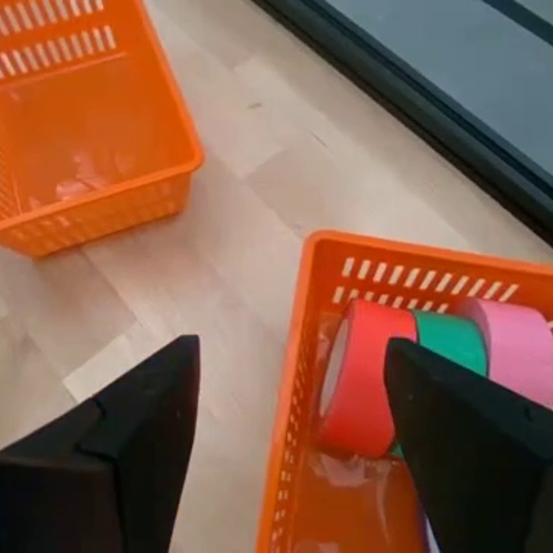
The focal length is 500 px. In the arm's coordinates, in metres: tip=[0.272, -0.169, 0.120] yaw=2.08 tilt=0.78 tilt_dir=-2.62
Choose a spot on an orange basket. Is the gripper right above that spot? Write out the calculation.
Orange basket: at (361, 516)
Where the gripper would land: (284, 414)
Offset right in the image ≈ 0.035 m
Offset up in the image ≈ -0.036 m
Image right, in the arm's axes = (cos(yaw), sin(yaw)) = (cos(2.08), sin(2.08)) = (-0.487, 0.873)
Image up, in the arm's axes = (-sin(yaw), cos(yaw)) = (-0.873, -0.487)
Move = offset right × image right + offset up × image up = 0.035 × (-0.487, 0.873) + (-0.036) × (-0.873, -0.487) = (0.014, 0.048) m
New position = tip + move = (0.272, -0.169) + (0.014, 0.048) = (0.286, -0.121) m
Distance to move = √(0.014² + 0.048²) = 0.050 m
Lined up (within 0.02 m)? 0.050 ≥ 0.02, so no
